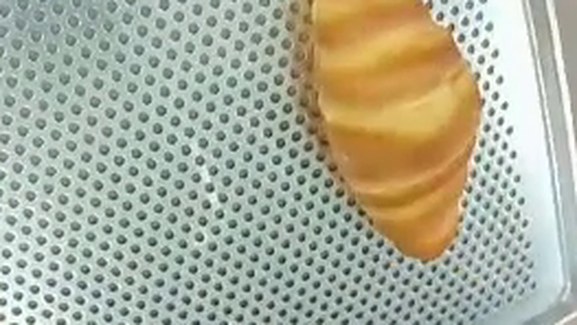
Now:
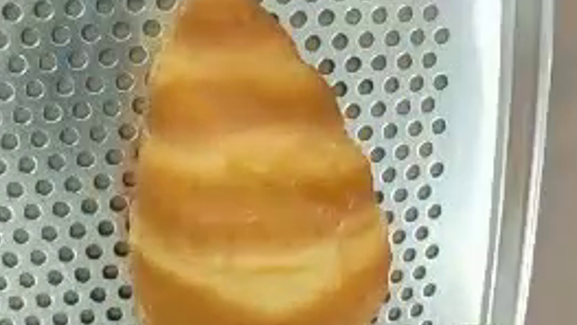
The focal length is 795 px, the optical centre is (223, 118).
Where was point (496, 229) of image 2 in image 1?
[536, 55]
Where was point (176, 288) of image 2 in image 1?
[366, 136]
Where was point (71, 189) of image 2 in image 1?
[272, 100]
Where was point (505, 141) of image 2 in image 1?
out of view
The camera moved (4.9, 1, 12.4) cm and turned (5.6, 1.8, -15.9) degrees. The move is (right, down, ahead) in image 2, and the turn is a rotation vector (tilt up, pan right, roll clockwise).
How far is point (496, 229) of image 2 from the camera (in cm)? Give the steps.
Same point in image 1: (536, 55)
Lens distortion: too large to triangulate
Depth by eye: about 24.6 cm
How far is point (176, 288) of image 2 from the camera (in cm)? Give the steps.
Same point in image 1: (366, 136)
Lens distortion: small
With the camera's turn undone = (366, 136) rotated by (-5.6, -1.8, 15.9) degrees = (321, 248)
Parallax in x = 321 - 176 = 145 px
Pixels from centre = 321 - 223 = 98 px
Depth = (focal length * move right - pixels from centre * move ahead) / parallax = (795 * 4.9 - 98 * 12.4) / 145 = (3895.5 - 1215.2) / 145 = 2680.3 / 145 = 18.5 cm
